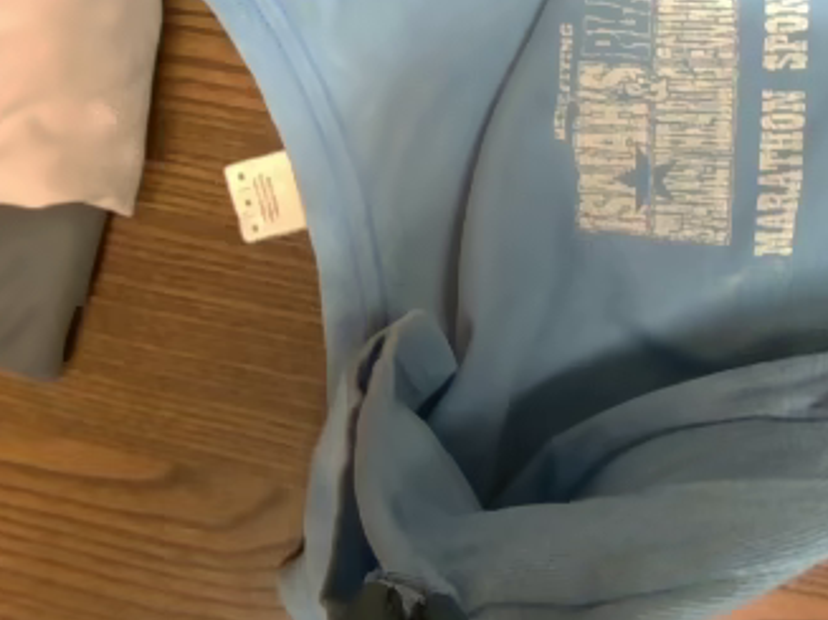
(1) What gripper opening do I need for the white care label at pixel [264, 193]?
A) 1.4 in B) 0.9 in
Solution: B
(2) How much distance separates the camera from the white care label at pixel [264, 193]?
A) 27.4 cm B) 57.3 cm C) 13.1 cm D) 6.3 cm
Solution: A
